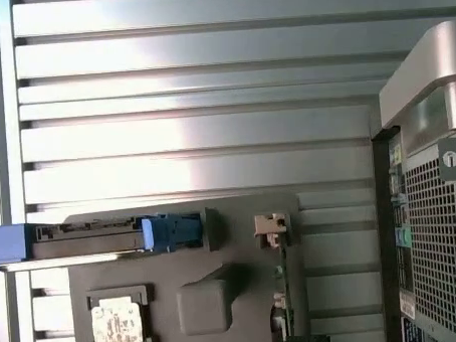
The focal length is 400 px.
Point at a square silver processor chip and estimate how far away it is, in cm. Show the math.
Location: (118, 326)
Opposite edges: (92, 328), (142, 323)
Span in the image = sqrt((142 - 92)^2 + (328 - 323)^2) = 50 px
Actual span ≈ 4.5 cm
Depth = focal length * actual span / span in the image = 400 * 4.5 / 50 = 36.0 cm
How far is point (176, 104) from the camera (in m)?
0.373
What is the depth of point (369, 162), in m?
0.373
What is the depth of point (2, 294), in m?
0.369
